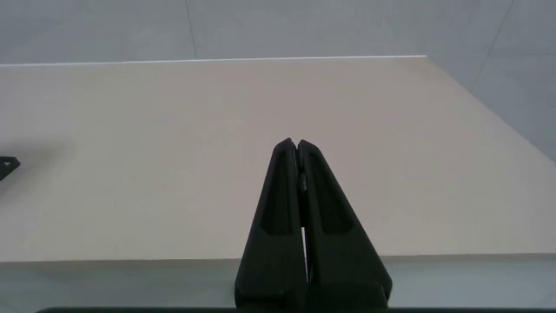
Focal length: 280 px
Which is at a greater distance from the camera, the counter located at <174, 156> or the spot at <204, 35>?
The spot at <204, 35>.
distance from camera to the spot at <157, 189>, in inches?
14.4in.
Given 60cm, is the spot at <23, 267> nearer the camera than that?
Yes.
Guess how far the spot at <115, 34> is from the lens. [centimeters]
71.0cm.
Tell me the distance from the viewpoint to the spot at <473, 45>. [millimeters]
775mm.
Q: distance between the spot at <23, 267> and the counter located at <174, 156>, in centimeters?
20.7cm.
